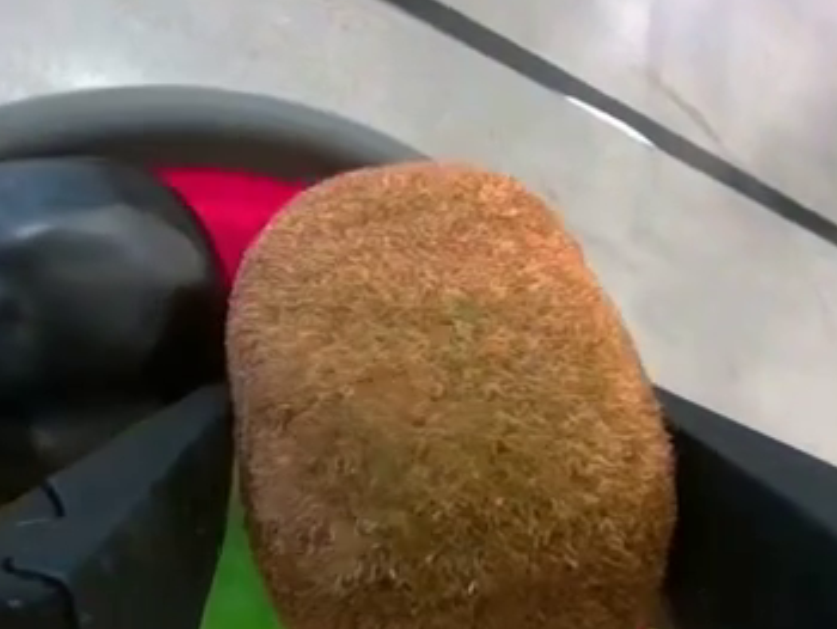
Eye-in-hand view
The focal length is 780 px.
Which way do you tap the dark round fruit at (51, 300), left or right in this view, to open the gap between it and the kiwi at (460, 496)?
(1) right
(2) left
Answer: (2)
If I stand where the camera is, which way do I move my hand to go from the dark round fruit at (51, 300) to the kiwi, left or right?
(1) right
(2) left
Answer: (1)
